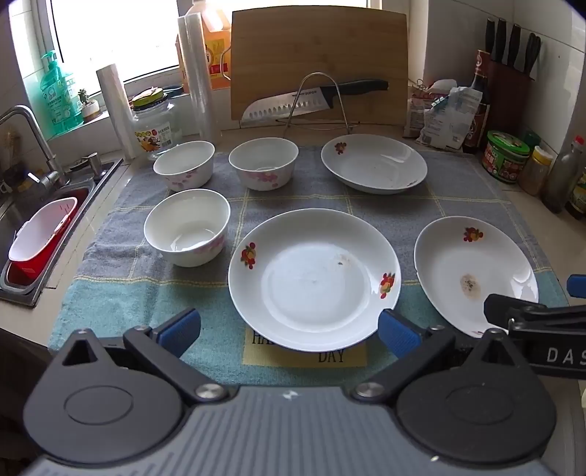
Nearer to camera: the spot at pixel column 304, row 138, or the spot at pixel column 191, row 43? Return JSON. Answer: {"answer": "spot at pixel column 191, row 43"}
Which is further off, the spot at pixel column 446, row 53 or the spot at pixel column 207, row 320? Return JSON. Answer: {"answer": "spot at pixel column 446, row 53"}
What's the camera depth reading for the spot at pixel column 364, row 70 (centimetres)? A rough figure will do. Return JSON. Answer: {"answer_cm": 43}
How far back from the lens is the spot at pixel column 316, row 111 (centimetres)? A rough figure will do. Return JSON. Answer: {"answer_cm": 48}
How far does the spot at pixel column 316, row 111 sit from the spot at pixel column 193, row 258 (centimetres)? A rough figure will do. Return JSON. Answer: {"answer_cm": 36}
